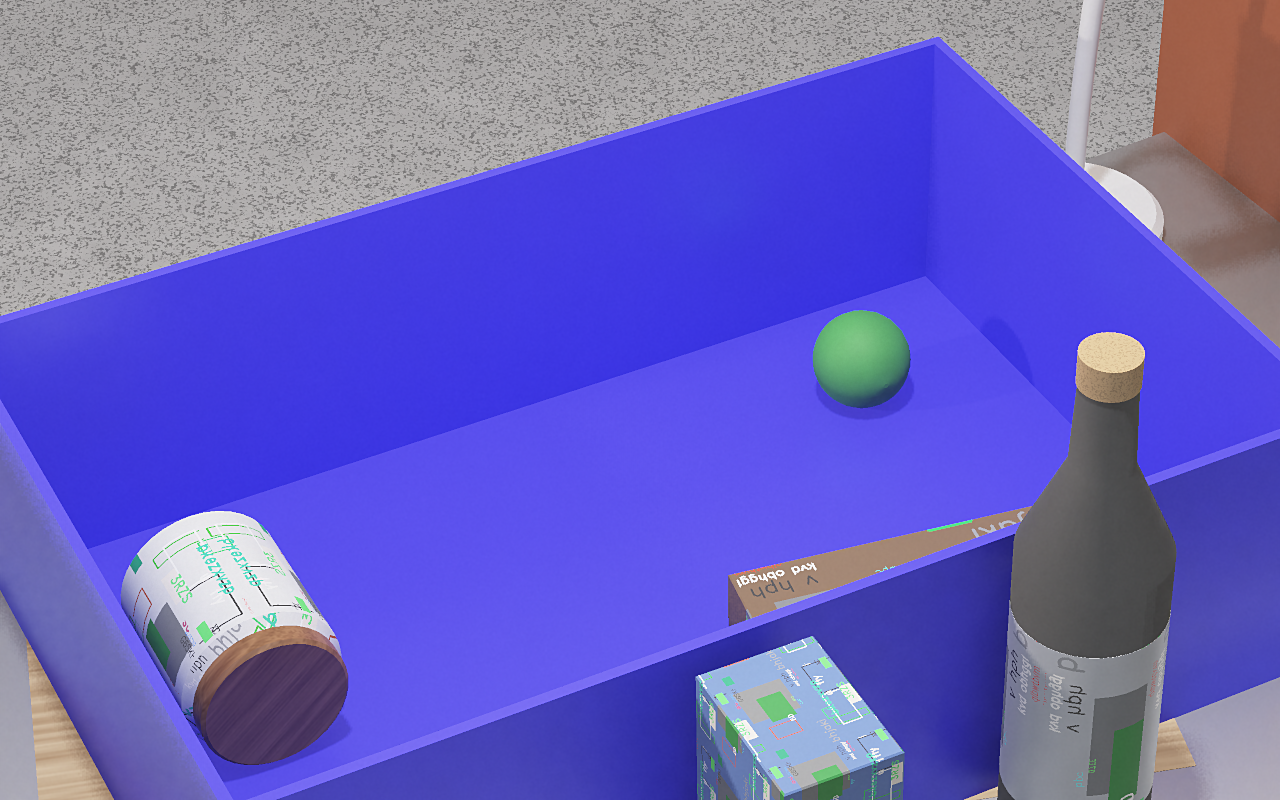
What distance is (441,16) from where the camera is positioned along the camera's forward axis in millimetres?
3506

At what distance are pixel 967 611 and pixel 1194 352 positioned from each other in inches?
9.72

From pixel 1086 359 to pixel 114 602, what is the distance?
46.9 cm

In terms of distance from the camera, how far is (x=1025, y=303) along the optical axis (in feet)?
6.409

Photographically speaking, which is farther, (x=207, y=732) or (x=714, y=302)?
(x=714, y=302)

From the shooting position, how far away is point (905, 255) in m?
2.045

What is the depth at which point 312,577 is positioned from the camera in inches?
73.03

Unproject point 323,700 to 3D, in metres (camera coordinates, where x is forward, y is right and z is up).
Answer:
(1.725, -0.162, -0.154)

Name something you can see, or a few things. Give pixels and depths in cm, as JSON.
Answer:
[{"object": "bottle", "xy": [1089, 604], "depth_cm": 155.5}]

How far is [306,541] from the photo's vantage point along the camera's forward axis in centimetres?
187.9

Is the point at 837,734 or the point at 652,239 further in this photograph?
the point at 652,239

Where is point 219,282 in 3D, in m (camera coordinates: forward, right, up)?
(1.816, -0.226, 0.063)

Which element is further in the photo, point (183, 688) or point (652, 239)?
point (652, 239)

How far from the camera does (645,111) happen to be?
335.8 cm

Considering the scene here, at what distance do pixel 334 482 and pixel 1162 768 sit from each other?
1.645 ft

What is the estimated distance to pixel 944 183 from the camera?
2002mm

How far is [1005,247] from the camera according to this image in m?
1.955

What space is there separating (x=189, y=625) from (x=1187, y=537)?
1.654 ft
